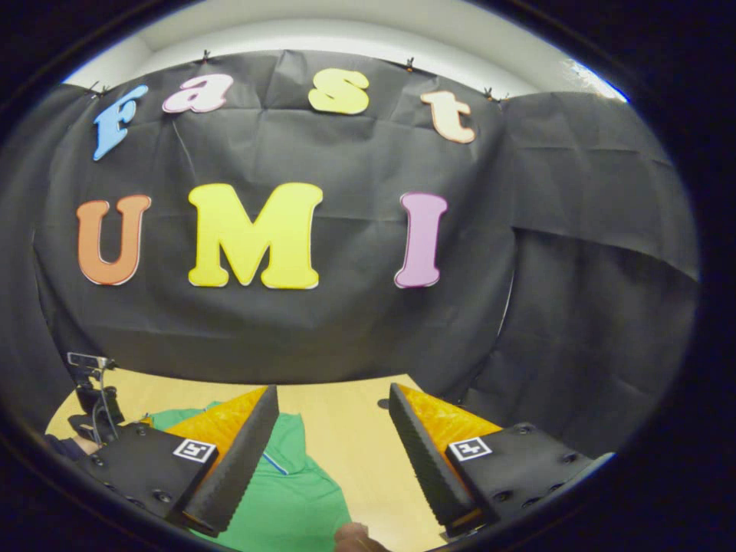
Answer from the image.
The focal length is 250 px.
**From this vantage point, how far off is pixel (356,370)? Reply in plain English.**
From the lens, pixel (356,370) is about 74.2 centimetres away.

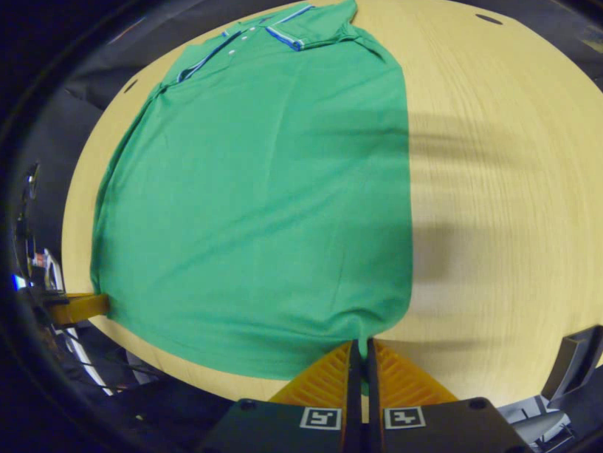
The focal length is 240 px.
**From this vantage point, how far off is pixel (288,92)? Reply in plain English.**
From the lens, pixel (288,92) is about 16.4 centimetres away.

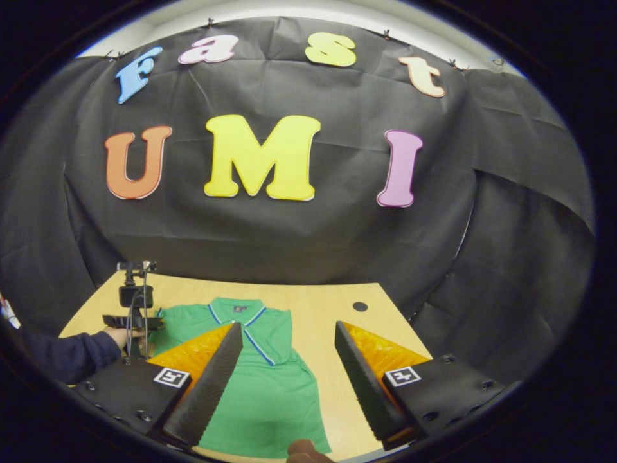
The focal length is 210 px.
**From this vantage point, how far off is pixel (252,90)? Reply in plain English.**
From the lens, pixel (252,90) is about 50.3 centimetres away.

